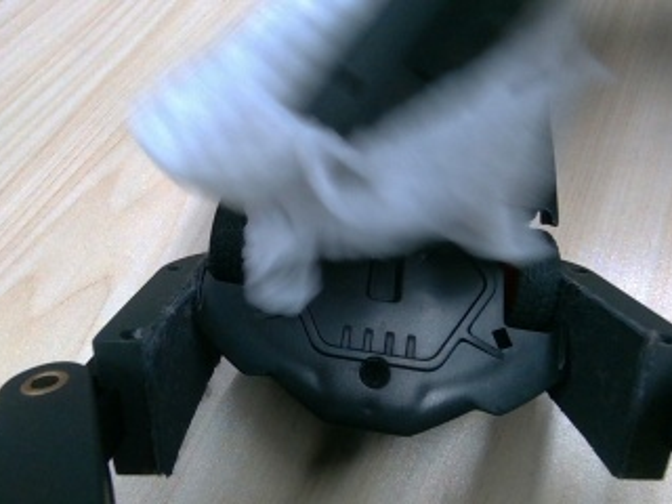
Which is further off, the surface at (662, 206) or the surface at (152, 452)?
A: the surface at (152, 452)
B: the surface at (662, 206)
B: the surface at (662, 206)

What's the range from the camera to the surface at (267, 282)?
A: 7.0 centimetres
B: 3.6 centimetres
A: 7.0 centimetres

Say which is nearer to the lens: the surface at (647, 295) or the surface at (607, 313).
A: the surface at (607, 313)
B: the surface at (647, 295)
A: the surface at (607, 313)

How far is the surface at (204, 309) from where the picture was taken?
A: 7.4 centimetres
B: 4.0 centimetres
A: 7.4 centimetres

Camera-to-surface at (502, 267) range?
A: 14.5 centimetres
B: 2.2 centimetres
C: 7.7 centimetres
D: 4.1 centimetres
C: 7.7 centimetres

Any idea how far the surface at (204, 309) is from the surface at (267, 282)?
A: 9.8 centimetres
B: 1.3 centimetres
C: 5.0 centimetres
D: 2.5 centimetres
B: 1.3 centimetres

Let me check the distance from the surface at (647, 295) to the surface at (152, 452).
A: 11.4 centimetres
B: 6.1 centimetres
A: 11.4 centimetres

